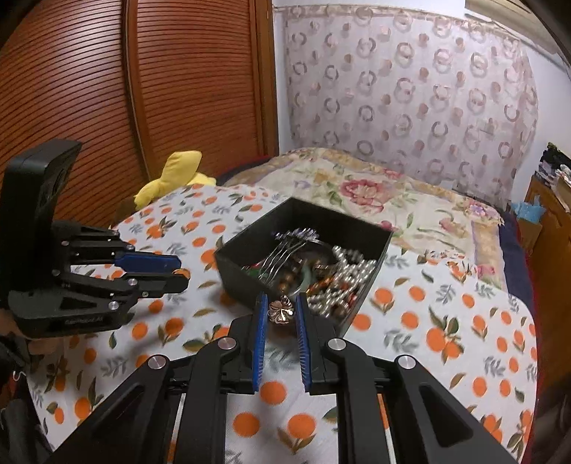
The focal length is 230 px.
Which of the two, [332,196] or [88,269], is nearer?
[88,269]

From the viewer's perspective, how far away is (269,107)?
1.320m

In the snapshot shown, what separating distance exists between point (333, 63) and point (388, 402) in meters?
2.188

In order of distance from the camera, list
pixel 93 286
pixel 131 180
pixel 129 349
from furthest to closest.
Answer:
pixel 131 180
pixel 129 349
pixel 93 286

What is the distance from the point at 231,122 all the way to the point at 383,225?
875 mm

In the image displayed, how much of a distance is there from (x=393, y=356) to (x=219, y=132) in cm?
112.2

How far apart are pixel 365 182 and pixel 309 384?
1163 mm

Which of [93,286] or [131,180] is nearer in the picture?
[93,286]

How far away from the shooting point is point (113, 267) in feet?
0.866

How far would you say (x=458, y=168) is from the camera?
1440 millimetres

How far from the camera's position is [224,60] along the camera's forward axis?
33.36 inches

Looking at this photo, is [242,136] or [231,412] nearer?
[231,412]

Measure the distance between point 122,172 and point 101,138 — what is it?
0.173m

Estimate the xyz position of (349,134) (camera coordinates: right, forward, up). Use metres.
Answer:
(0.579, 1.882, 0.894)

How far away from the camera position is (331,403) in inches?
5.40

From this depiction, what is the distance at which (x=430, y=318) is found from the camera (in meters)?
0.190

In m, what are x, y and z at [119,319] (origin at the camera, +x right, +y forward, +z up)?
(-0.103, 0.106, -0.053)

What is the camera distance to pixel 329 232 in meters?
0.263

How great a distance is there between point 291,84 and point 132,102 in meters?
1.724

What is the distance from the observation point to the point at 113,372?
0.143 m

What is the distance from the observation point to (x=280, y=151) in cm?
234.5

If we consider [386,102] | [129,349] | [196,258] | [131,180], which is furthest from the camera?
[386,102]

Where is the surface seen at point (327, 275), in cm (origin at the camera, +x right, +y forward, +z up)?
(4.3, 22.6, -4.4)
